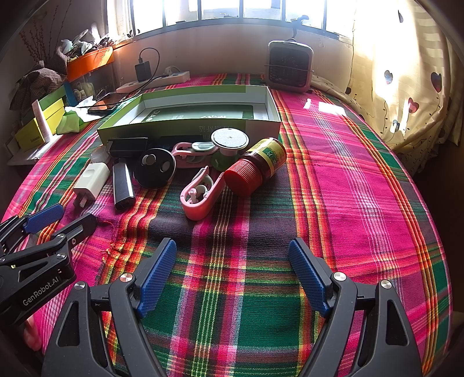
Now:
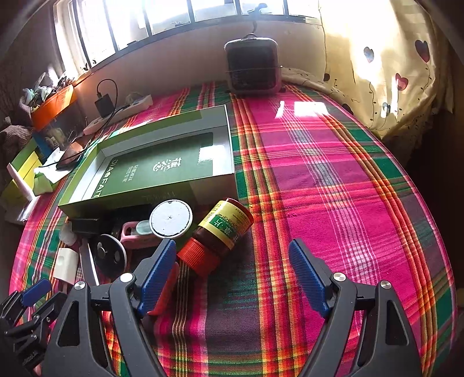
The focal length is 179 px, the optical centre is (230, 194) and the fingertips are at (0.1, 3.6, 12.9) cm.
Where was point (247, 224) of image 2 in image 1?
[284, 162]
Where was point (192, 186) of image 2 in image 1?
[246, 125]
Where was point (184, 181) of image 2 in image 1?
[241, 119]
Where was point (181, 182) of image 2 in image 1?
[239, 119]
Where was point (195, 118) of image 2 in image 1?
[239, 91]
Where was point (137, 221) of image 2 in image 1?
[191, 142]
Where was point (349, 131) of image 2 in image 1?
[361, 130]
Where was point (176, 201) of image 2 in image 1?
[234, 130]
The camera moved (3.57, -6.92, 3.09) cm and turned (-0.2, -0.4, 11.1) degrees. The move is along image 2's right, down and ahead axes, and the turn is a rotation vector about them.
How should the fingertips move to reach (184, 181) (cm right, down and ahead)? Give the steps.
Match in image 1: (241, 119)
Lens distortion: too large to triangulate
Estimated depth ≈ 14.3 cm
Right of the camera = (x − centre x) × depth / focal length = (184 − 230) × 14.3 / 179 = -3.7 cm
Down from the camera = (y − centre y) × depth / focal length = (181 − 194) × 14.3 / 179 = -1.0 cm
Offset = (right, down, depth) − fingertips = (-3.7, -1.0, 14.3) − (0.1, 3.6, 12.9) = (-3.8, -4.6, 1.4) cm
Is that point where the fingertips would close? no
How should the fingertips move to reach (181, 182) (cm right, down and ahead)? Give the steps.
Match in image 1: (239, 119)
Lens distortion: too large to triangulate
Estimated depth ≈ 14.4 cm
Right of the camera ≈ -4.1 cm
Down from the camera ≈ -1.0 cm
Offset = (right, down, depth) − fingertips = (-4.1, -1.0, 14.4) − (0.1, 3.6, 12.9) = (-4.2, -4.6, 1.5) cm
Is that point where the fingertips would close? no
